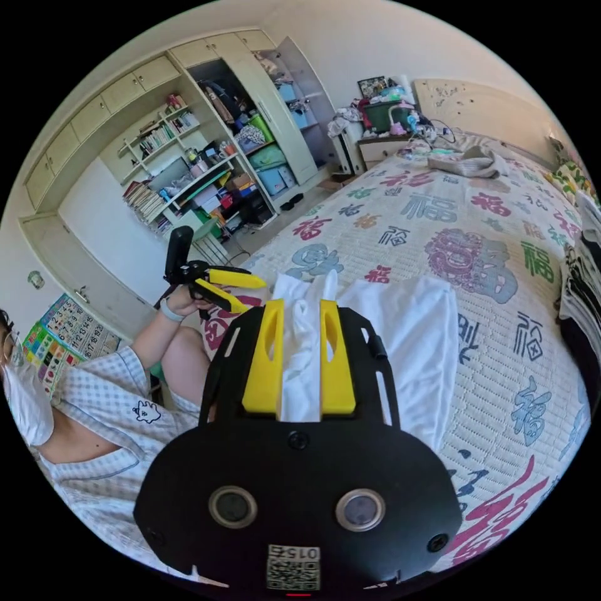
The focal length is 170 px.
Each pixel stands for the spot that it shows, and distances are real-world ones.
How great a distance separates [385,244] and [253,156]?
6.770ft

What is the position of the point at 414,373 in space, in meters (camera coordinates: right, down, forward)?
(0.141, 0.086, 0.183)

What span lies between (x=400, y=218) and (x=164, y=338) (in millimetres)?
640

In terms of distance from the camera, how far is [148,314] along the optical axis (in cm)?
193.6

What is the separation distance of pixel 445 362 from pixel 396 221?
324 millimetres

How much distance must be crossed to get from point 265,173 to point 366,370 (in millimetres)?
2296

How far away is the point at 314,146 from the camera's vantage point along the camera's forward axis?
189.4 cm

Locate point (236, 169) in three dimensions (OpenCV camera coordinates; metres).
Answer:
(-0.706, -1.481, 1.523)

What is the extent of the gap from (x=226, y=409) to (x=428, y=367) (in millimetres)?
227

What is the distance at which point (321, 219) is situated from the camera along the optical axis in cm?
50.0

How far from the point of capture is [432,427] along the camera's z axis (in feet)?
0.437

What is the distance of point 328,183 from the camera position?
156.8 centimetres

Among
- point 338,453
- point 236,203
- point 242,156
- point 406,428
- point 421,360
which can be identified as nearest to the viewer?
point 338,453

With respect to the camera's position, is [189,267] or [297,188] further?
[297,188]

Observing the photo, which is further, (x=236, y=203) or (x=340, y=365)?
(x=236, y=203)

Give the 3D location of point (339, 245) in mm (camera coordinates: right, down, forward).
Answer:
(89, -138, 387)

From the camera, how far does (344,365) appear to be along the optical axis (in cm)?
7.3

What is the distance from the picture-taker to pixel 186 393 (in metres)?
0.402

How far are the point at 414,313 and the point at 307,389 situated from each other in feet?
0.612

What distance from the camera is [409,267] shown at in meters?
0.270

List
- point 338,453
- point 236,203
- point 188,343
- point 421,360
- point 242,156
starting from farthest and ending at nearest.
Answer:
1. point 236,203
2. point 242,156
3. point 188,343
4. point 421,360
5. point 338,453

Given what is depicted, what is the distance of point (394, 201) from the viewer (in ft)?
1.320

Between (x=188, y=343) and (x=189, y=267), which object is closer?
(x=189, y=267)
